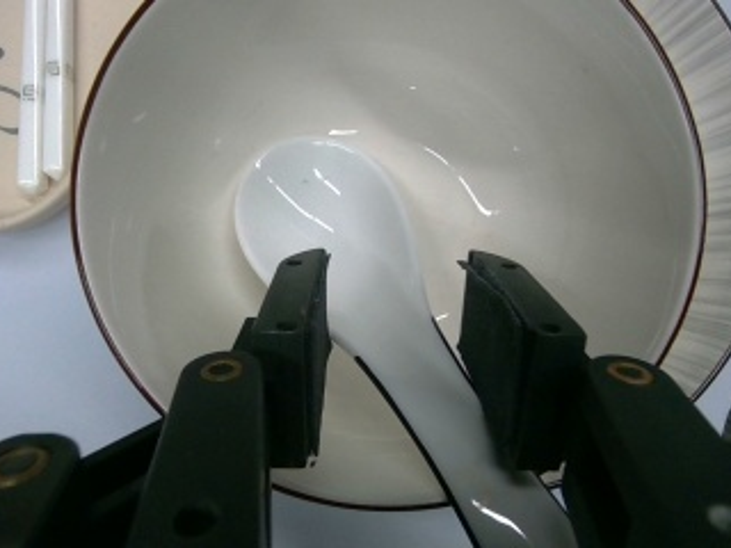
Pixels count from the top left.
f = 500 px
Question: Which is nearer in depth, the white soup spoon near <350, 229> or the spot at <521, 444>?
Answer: The spot at <521, 444> is in front.

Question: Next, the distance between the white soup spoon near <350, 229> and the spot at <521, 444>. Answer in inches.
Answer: They're about 3.6 inches apart.

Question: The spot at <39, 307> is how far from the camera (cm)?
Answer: About 15.6 centimetres.

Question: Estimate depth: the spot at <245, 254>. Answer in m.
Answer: It's 0.150 metres away.

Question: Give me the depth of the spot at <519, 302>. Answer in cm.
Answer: Looks like 8.1 centimetres.

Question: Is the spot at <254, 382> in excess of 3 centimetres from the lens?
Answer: yes

